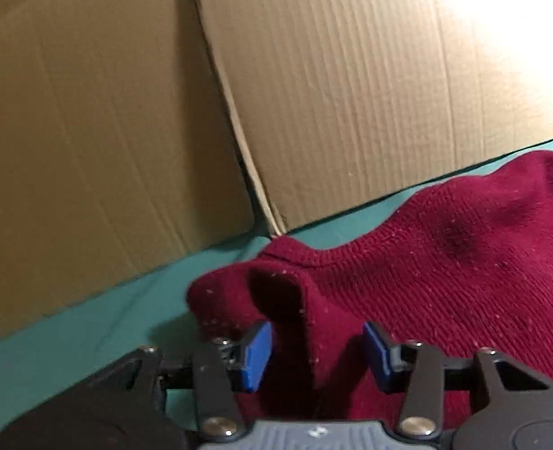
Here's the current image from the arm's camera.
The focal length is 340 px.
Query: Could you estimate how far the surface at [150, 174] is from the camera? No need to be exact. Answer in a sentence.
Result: The z-distance from the camera to the surface at [150, 174] is 0.22 metres.
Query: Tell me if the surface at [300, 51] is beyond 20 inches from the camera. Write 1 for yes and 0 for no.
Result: 0
